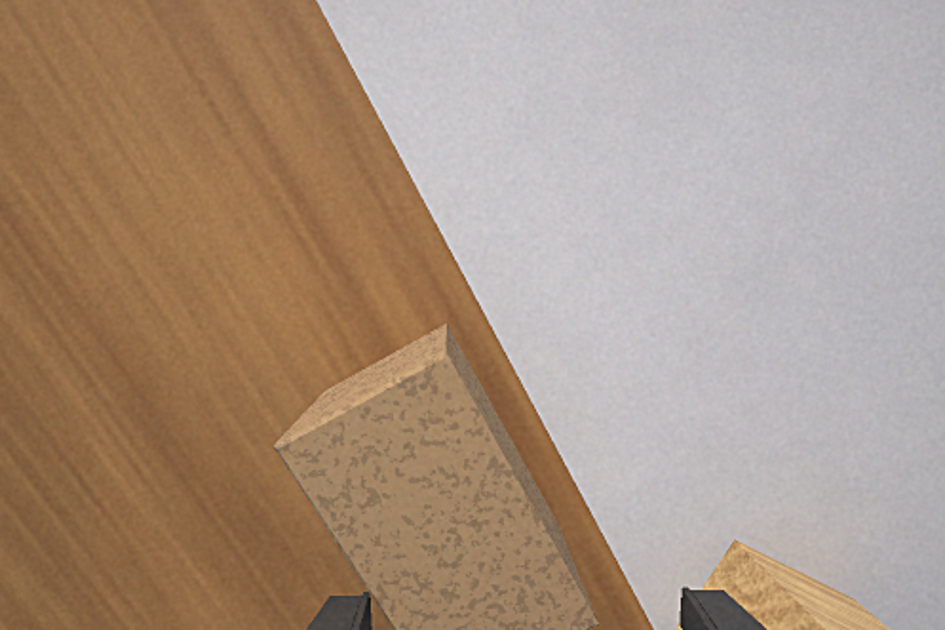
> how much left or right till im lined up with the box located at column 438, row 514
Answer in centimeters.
left by 1.7 cm
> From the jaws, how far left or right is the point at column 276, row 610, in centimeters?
left by 6.3 cm
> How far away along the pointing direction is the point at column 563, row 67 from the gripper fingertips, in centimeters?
about 4.2 cm
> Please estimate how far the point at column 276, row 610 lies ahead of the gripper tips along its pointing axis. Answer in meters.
about 0.039 m
